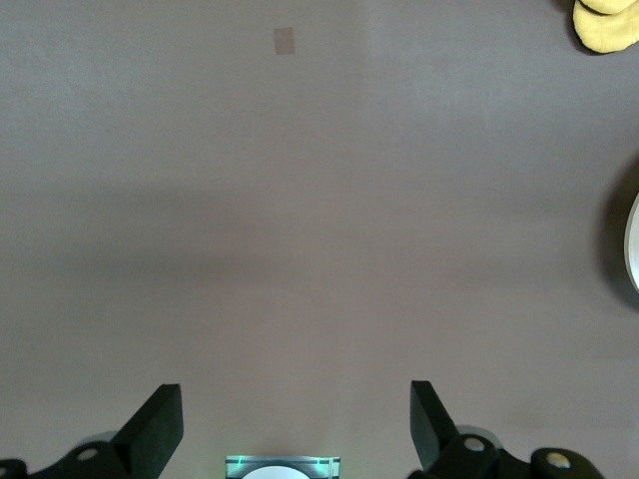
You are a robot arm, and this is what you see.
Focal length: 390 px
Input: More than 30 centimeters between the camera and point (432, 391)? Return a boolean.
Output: False
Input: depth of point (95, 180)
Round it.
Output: Somewhere near 20 inches.
